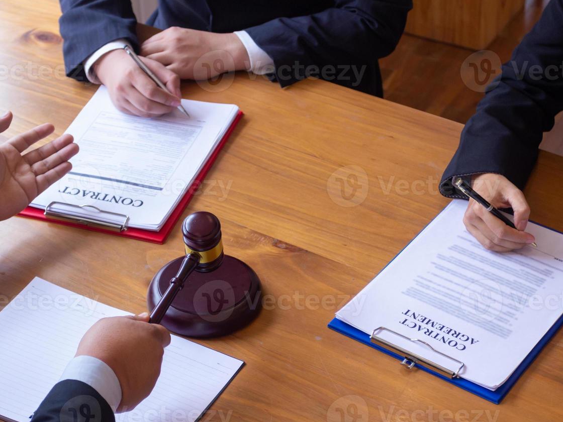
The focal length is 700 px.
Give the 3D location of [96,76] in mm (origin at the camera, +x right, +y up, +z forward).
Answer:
(-353, 258, 1328)

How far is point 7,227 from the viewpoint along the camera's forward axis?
1057 mm

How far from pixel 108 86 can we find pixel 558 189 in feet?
2.61

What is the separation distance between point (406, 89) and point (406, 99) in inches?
3.3

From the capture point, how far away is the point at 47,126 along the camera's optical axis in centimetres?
113

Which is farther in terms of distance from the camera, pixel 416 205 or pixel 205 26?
pixel 205 26

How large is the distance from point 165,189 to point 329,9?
0.58m

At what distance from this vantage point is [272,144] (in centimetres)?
120

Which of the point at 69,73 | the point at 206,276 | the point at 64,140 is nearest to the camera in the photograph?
the point at 206,276

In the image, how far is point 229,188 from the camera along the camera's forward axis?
112 cm

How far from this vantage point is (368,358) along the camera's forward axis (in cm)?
88

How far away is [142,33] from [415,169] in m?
0.67

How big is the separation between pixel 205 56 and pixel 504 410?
0.85 meters

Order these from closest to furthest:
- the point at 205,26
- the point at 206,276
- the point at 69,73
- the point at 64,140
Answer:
the point at 206,276, the point at 64,140, the point at 69,73, the point at 205,26

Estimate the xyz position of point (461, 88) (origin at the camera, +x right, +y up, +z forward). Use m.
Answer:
(0.75, 0.51, 2.95)

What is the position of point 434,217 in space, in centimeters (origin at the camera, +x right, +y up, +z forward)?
(23, -1, 108)

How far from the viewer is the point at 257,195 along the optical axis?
1.11 metres

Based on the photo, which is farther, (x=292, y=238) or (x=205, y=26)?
(x=205, y=26)

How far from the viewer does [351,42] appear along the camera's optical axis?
4.66 ft

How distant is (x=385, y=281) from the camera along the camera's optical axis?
0.97 meters

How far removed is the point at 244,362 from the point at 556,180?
1.97 ft

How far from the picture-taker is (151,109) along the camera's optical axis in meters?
1.23

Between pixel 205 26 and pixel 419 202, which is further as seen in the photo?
pixel 205 26
